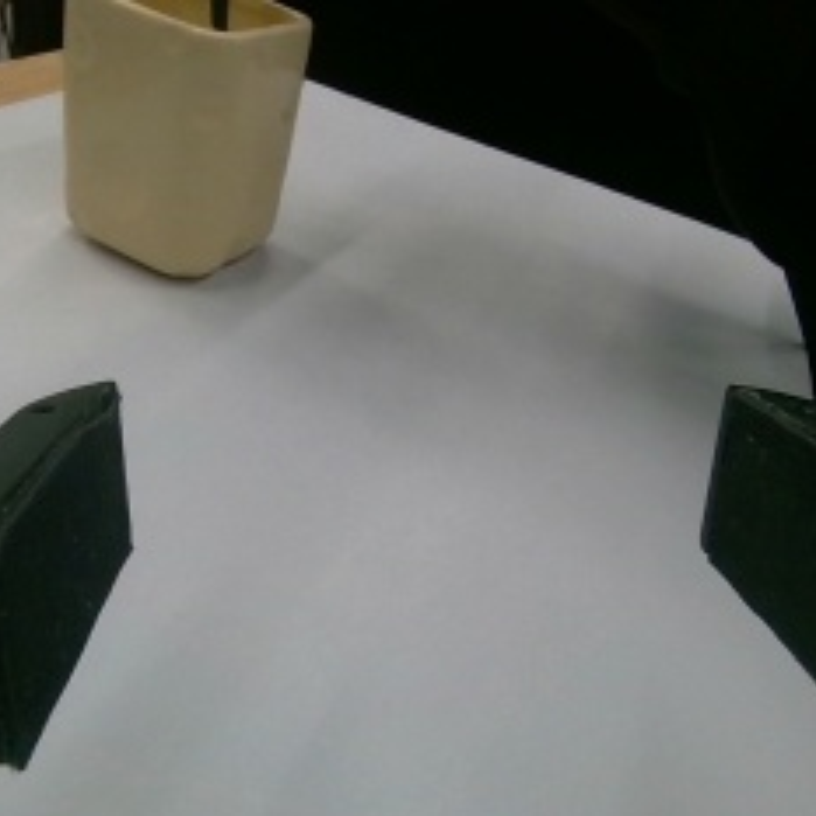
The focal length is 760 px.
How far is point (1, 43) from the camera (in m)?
1.68
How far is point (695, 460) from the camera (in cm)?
33.3
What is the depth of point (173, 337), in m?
0.32
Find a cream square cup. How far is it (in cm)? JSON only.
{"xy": [183, 89], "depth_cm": 29.6}
